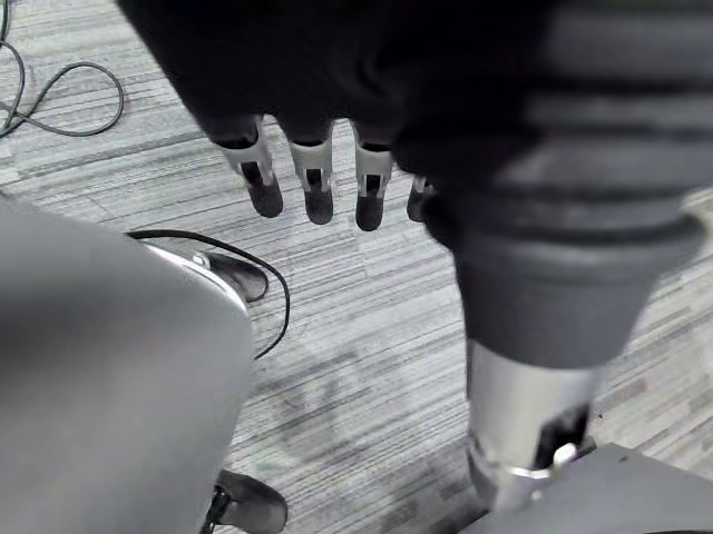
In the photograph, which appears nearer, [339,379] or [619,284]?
[619,284]

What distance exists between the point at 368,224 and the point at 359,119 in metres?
0.14

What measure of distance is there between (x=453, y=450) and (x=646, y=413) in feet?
1.43

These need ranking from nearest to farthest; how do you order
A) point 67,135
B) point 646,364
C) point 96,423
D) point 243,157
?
point 96,423 → point 243,157 → point 67,135 → point 646,364

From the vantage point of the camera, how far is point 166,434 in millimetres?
131

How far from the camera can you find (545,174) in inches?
1.61

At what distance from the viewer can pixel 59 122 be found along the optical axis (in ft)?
1.60

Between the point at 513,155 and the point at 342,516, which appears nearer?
the point at 513,155

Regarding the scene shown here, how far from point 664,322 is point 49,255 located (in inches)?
37.94

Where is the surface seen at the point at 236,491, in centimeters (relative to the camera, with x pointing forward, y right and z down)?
(49.6, -19.0, 31.5)

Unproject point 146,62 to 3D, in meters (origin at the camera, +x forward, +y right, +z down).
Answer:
(0.517, -0.337, -0.330)

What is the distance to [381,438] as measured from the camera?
56.6 cm

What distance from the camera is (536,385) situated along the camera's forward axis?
0.06 metres

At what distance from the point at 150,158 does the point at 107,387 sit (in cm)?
51.1

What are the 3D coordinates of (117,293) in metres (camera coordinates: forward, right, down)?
(0.137, -0.101, 0.006)

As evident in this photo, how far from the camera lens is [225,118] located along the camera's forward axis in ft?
0.30

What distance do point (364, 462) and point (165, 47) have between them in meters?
0.61

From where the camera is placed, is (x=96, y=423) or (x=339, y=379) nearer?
(x=96, y=423)

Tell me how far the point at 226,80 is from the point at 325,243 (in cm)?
49.9

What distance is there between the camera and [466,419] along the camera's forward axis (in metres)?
0.60

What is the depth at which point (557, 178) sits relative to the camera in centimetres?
4.0

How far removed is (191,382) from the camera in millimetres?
150

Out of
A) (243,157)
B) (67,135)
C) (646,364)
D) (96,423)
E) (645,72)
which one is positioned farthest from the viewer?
(646,364)
